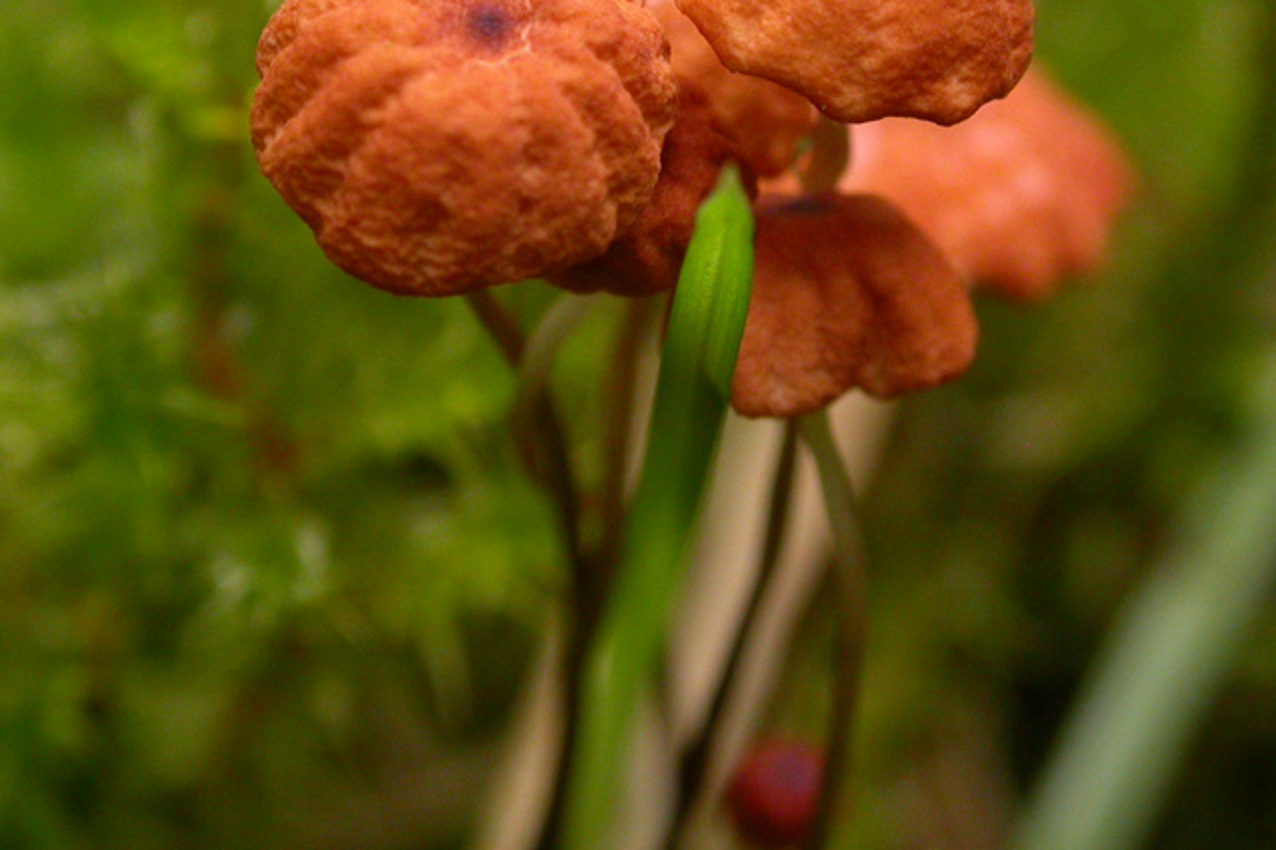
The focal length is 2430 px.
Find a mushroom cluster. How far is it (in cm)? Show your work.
Pixel: (700, 76)
Edge pixels: (271, 22), (1106, 136)
Apparent size = sqrt((1106 - 271)^2 + (136 - 22)^2) = 843 px
Actual size ≈ 2.0 cm
Distance = focal length * actual size / apparent size = 2430 * 2.0 / 843 = 5.8 cm
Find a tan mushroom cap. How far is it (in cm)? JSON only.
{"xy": [466, 98], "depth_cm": 5.5}
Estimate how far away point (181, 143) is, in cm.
8.5
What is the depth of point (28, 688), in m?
0.083
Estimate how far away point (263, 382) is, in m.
0.086
